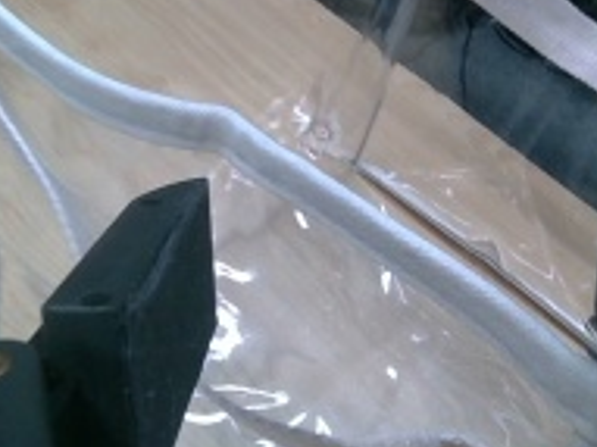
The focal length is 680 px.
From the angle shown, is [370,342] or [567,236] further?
[567,236]

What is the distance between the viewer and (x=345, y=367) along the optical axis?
1.118 ft

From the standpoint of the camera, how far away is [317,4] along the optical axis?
0.55 m

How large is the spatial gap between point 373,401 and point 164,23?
1.015 ft

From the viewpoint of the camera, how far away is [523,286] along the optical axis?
0.40 metres

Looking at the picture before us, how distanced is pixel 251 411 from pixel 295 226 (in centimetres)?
11.1

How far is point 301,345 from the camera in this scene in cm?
34.3

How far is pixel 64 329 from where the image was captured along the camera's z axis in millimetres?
68

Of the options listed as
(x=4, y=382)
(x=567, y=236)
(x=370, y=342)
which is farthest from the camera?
(x=567, y=236)

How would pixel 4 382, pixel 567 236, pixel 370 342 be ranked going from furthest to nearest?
1. pixel 567 236
2. pixel 370 342
3. pixel 4 382

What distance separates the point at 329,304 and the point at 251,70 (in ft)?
0.64

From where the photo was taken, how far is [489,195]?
439 millimetres

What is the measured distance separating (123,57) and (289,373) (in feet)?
0.81

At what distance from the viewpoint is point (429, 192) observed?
0.43 metres

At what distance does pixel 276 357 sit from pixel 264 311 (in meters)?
0.03

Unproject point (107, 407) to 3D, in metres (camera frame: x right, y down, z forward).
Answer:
(-0.019, 0.018, 0.070)

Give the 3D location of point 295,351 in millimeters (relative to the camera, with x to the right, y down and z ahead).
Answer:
(-1, 62, 340)

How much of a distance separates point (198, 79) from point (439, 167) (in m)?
0.17

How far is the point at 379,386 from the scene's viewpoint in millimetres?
338

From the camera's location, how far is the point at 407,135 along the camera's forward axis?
0.46m

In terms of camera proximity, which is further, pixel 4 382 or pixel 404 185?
pixel 404 185

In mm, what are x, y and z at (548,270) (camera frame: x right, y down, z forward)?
(153, 29, 407)
